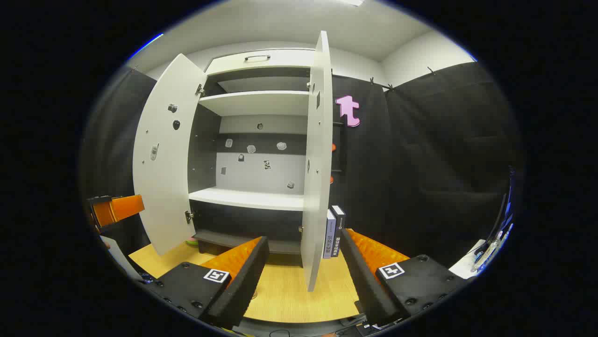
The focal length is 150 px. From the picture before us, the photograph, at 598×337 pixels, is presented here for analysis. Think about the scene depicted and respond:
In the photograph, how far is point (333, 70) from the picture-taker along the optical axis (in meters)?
1.059

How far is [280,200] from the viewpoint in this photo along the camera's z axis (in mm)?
536

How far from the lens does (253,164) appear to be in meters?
0.717

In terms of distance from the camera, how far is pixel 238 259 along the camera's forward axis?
90 millimetres

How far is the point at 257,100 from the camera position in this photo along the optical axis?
50.2 centimetres

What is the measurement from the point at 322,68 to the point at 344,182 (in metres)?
0.791

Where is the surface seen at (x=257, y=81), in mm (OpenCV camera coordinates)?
(-194, -467, 539)

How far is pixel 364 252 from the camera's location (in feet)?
0.305

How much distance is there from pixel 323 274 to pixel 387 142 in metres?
0.994

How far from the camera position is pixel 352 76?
1.091 metres

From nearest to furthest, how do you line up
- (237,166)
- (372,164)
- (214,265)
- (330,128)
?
1. (214,265)
2. (330,128)
3. (237,166)
4. (372,164)

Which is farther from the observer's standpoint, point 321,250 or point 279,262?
point 279,262

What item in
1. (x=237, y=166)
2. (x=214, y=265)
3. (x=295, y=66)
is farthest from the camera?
(x=237, y=166)

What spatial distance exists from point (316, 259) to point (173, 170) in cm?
48.7

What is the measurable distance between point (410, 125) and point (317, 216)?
3.294ft

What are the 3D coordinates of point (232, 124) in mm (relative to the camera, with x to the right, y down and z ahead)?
(-354, -282, 686)

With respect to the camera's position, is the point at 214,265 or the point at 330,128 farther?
the point at 330,128

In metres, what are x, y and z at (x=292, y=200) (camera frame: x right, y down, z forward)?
(-0.029, 0.121, 0.557)

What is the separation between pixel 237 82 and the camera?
51.5cm

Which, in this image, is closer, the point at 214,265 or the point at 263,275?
the point at 214,265

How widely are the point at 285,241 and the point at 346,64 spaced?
188.6 cm

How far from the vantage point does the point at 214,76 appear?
0.420 metres

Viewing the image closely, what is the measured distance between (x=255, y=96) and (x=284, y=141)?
310 millimetres
